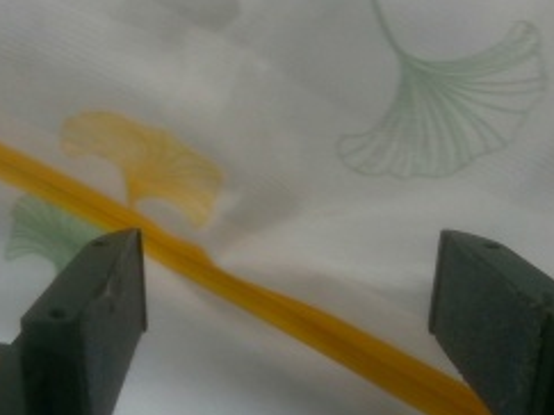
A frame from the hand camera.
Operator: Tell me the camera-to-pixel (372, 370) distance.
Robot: 10.3 centimetres.
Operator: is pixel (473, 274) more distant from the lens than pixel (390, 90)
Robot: No.
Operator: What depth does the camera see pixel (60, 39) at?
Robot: 14.1 centimetres.
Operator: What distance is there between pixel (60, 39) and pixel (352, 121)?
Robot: 8.7 centimetres.
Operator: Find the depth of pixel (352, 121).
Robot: 13.4 centimetres.
